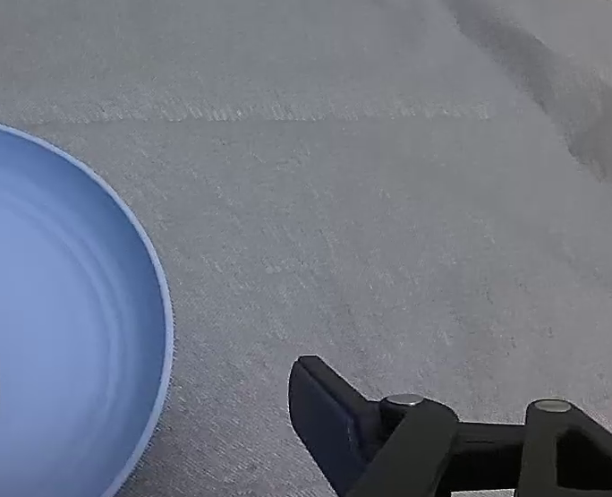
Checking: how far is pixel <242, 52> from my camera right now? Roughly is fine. Approx. 37 cm
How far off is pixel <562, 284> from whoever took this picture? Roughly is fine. Approx. 33 cm
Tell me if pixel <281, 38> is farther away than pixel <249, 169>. Yes
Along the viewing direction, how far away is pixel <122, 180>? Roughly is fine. Approx. 29 cm
